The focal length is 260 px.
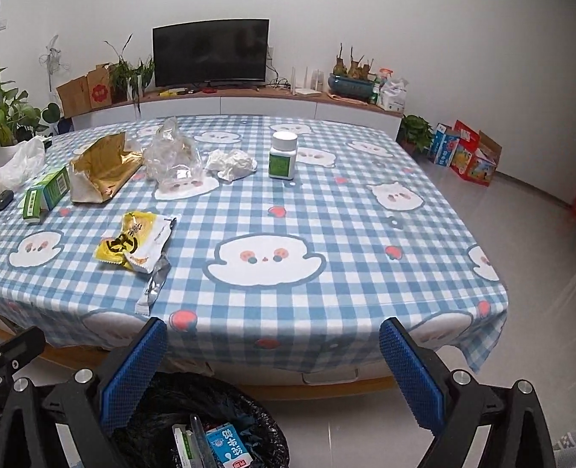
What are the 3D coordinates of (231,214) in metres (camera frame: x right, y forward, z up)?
(-0.073, 0.333, 0.026)

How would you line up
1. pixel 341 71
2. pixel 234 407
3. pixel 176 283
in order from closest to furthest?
1. pixel 176 283
2. pixel 234 407
3. pixel 341 71

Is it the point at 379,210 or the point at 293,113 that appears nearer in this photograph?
the point at 379,210

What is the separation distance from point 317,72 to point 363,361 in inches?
67.83

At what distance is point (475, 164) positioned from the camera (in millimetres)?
1640

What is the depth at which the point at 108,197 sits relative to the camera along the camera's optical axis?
0.33m

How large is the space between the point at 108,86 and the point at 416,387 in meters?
1.90

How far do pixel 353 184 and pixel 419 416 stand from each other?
39.7cm

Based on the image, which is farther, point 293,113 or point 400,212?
point 293,113

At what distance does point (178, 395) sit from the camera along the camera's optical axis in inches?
14.12

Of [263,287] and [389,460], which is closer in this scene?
[263,287]

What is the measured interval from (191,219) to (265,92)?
1.40m

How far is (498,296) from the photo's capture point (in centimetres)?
26.9

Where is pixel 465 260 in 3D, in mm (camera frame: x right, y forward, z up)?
(258, 317, -34)

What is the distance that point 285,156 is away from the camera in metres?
0.38

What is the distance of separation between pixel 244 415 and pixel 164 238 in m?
0.31

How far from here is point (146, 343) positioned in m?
0.08

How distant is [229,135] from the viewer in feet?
1.77

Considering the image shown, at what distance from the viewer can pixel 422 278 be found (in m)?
0.28

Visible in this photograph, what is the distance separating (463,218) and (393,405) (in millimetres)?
1205

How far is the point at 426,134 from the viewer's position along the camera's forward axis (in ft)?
5.32

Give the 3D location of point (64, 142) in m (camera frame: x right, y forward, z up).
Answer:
(-0.656, 0.535, 0.286)

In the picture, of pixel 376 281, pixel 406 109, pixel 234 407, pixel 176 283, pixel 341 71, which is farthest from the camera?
pixel 406 109
